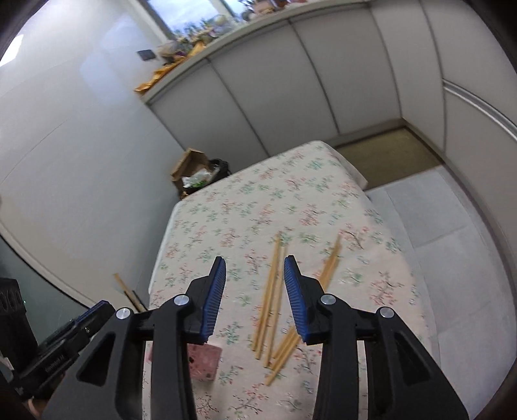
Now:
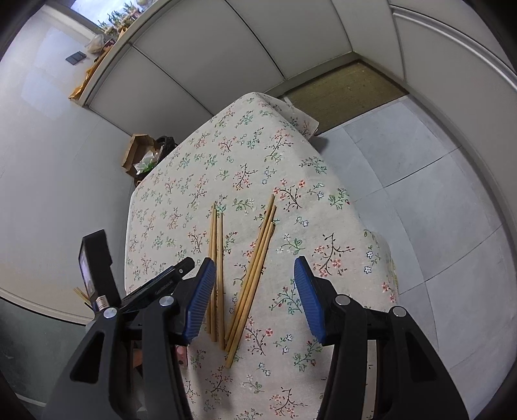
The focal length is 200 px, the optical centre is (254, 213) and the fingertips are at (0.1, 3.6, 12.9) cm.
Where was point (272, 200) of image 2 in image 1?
[338, 239]
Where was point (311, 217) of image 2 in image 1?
[371, 258]
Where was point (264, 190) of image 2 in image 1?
[331, 229]
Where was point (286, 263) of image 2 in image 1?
[345, 292]
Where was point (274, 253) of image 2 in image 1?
[336, 283]
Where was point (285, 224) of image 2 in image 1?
[348, 260]
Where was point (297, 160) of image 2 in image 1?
[361, 210]
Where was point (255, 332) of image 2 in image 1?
[306, 352]
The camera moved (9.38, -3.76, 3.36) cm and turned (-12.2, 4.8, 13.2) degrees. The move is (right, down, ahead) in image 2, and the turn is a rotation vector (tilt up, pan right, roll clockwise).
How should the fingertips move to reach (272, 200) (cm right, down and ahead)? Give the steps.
Same point in image 1: (338, 239)
Lens distortion: too large to triangulate
Depth ≈ 31.4 cm
Right of the camera = (x − centre x) × depth / focal length = (272 − 254) × 31.4 / 200 = 2.8 cm
Down from the camera = (y − centre y) × depth / focal length = (200 − 213) × 31.4 / 200 = -2.0 cm
From the fingertips = (right, down, depth) − fingertips = (2.8, -2.0, 31.4) − (0.1, 3.6, 12.9) = (2.7, -5.6, 18.5) cm
Would the fingertips close on that exact spot? no
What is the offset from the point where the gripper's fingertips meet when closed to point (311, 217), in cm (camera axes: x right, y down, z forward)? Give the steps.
Same point in image 1: (371, 258)
Lens distortion: too large to triangulate
Depth ≈ 26.7 cm
Right of the camera ≈ 7.8 cm
Down from the camera ≈ 0.5 cm
From the fingertips = (right, down, depth) − fingertips = (7.8, 0.5, 26.7) − (0.1, 3.6, 12.9) = (7.7, -3.1, 13.8) cm
Would the fingertips close on that exact spot? no
